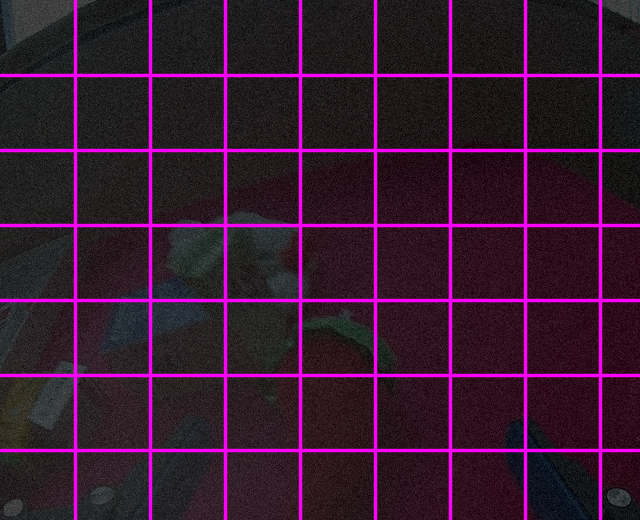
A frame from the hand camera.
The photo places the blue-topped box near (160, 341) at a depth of 16.6 centimetres.
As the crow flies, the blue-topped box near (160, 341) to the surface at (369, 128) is 37.1 centimetres.
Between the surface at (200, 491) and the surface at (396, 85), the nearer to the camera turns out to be the surface at (200, 491).
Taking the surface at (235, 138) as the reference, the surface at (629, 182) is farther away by 19.3 centimetres.
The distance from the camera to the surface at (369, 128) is 44.1 centimetres.
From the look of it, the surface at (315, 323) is 15.2 centimetres from the camera.
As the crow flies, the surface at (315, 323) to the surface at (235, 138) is 32.3 centimetres.
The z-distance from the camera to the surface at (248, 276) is 17.1 centimetres.
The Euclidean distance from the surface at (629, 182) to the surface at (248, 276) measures 87.2 centimetres.
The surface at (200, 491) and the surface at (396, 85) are 45.5 centimetres apart.
